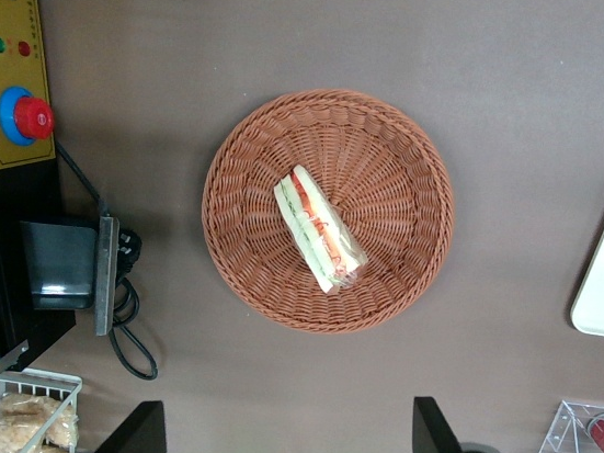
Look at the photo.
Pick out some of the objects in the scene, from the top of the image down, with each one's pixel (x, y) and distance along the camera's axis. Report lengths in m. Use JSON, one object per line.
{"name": "brown wicker basket", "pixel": [385, 178], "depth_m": 0.523}
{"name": "wrapped sandwich", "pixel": [327, 246], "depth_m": 0.450}

